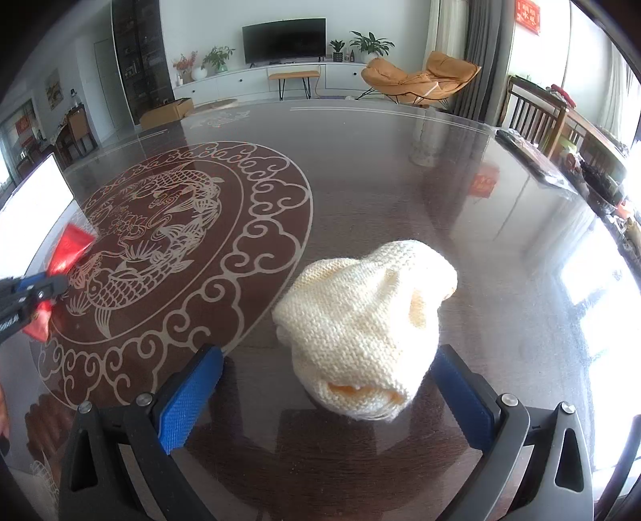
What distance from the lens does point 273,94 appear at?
2145 millimetres

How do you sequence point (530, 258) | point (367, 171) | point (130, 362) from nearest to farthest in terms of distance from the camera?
point (130, 362) → point (530, 258) → point (367, 171)

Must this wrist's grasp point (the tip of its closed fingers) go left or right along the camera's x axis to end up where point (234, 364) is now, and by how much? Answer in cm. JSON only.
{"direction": "left", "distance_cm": 4.0}

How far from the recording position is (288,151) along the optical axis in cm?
23.4

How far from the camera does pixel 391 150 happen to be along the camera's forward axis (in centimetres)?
24.3

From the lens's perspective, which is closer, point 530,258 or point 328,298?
point 328,298

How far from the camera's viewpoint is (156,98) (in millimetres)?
2012

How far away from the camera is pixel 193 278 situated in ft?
0.421

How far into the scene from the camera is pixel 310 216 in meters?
0.162

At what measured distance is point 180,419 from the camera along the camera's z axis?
0.064 meters

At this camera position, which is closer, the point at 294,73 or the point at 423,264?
the point at 423,264

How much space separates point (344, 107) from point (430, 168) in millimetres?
249

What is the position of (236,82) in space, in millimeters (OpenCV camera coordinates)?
(-957, -2127, 1997)

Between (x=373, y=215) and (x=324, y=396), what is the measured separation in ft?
0.441

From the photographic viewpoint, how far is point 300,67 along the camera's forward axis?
1.912 metres

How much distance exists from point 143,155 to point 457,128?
0.543m

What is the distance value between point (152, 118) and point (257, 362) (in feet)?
10.677

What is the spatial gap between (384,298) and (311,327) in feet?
0.073

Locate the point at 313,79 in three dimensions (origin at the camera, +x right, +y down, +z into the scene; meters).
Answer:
(-0.107, -2.063, 2.016)

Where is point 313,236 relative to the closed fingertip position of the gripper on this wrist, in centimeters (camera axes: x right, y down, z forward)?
(-0.7, -6.0, 2.0)

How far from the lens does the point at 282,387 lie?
0.095 metres

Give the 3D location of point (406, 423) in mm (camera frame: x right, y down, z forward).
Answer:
(34, 60, 84)

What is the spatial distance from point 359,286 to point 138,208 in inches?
8.99

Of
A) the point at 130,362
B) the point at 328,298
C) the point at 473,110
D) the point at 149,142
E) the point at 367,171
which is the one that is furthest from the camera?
the point at 473,110

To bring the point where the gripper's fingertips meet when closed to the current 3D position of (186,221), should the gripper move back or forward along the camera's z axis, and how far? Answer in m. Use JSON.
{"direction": "forward", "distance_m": 0.032}

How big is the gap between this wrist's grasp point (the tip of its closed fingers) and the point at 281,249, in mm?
59

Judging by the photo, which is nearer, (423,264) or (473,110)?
(423,264)
